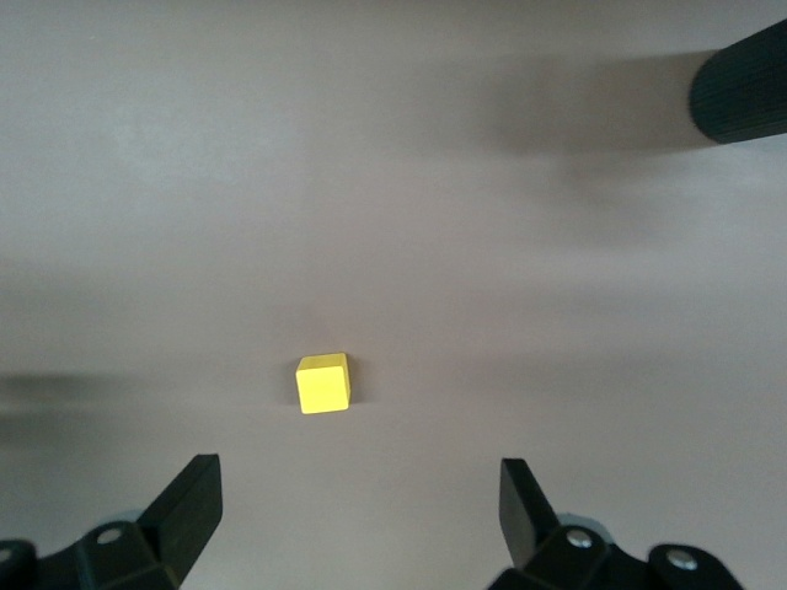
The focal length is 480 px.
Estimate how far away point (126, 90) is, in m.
0.485
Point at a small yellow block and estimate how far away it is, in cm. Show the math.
Location: (321, 375)
Endpoints: (320, 355), (326, 411)
Apparent size = √((326 − 320)² + (411 − 355)²) = 56 px
Real size ≈ 6.2 cm
Distance = focal length × real size / apparent size = 480 × 6.2 / 56 = 53.1 cm
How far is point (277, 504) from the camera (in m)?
0.585
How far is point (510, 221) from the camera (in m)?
0.517
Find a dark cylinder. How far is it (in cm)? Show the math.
Location: (739, 86)
Endpoints: (738, 42), (738, 140)
Apparent size = 140 − 42 = 98 px
Real size ≈ 8.7 cm
Distance = focal length × real size / apparent size = 480 × 8.7 / 98 = 42.6 cm
